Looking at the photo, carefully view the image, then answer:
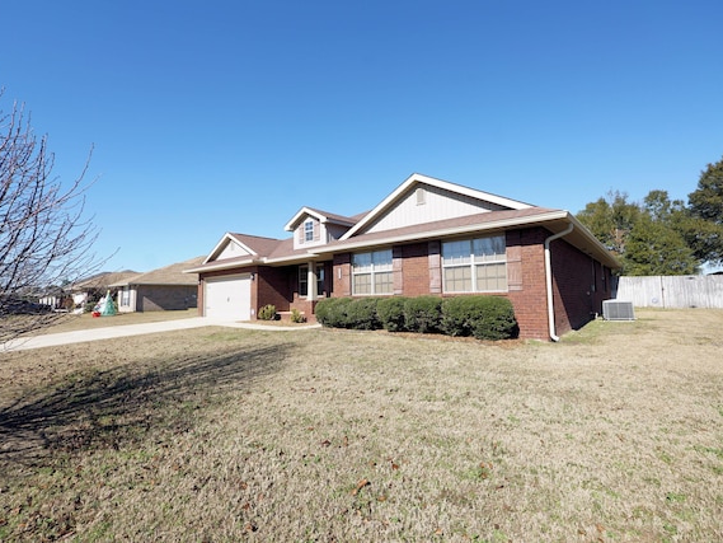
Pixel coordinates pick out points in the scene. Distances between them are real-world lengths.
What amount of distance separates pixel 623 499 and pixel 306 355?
6.69 metres

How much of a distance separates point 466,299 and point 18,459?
9.05 meters

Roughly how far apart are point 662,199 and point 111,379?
54.5 m

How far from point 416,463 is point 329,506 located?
94 centimetres

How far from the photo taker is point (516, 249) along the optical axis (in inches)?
382

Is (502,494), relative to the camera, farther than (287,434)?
No

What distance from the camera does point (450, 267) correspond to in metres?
11.2

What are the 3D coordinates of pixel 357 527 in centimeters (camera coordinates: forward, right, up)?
(237, -2, -177)

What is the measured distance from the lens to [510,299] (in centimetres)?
971

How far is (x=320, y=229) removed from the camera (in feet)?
56.8

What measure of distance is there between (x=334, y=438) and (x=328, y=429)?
26cm

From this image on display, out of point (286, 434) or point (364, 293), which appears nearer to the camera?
point (286, 434)

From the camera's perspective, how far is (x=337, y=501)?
2.66m

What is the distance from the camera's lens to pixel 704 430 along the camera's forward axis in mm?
3534

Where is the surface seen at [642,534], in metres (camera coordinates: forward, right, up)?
(2.17, 1.86, -1.74)

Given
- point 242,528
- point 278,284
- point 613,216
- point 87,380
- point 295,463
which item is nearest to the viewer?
point 242,528

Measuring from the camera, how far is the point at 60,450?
3.82 metres

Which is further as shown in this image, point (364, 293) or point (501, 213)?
point (364, 293)

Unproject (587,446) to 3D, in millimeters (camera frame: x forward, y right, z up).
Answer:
(3321, 2280, -1764)

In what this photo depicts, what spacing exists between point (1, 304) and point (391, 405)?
4.44m

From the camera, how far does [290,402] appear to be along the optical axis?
4949 millimetres

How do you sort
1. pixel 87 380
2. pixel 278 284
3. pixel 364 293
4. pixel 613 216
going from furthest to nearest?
pixel 613 216 > pixel 278 284 > pixel 364 293 > pixel 87 380

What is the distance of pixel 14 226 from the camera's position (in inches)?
139
